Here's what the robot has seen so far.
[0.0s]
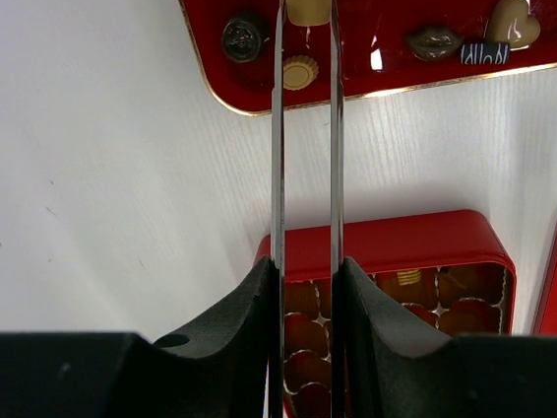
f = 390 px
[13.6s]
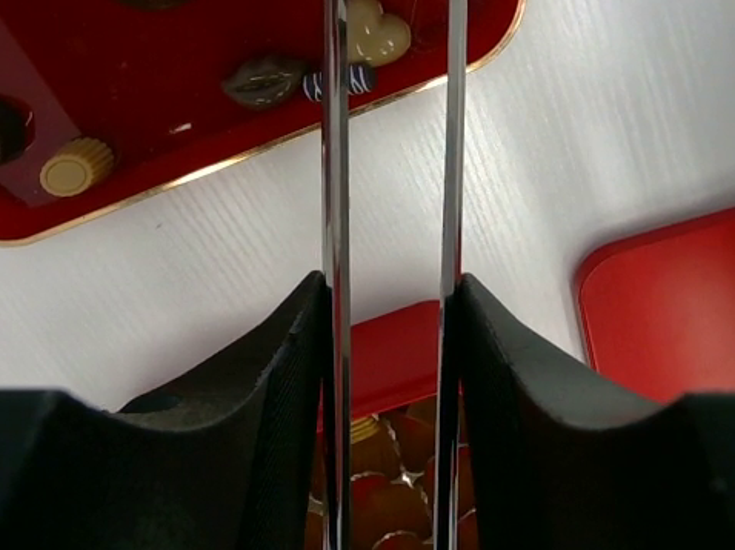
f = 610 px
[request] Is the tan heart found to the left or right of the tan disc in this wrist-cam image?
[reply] right
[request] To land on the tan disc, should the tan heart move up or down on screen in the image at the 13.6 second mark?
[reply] down
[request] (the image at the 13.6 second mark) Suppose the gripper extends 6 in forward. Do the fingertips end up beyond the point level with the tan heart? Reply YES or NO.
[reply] YES
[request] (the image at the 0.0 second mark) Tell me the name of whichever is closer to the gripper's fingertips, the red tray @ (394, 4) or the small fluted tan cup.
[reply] the small fluted tan cup
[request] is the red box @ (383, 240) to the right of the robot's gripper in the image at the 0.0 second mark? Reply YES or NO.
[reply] YES
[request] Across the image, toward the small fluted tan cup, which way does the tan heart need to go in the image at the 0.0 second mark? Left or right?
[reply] left
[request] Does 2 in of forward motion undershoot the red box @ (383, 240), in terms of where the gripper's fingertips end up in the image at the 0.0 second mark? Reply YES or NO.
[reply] YES
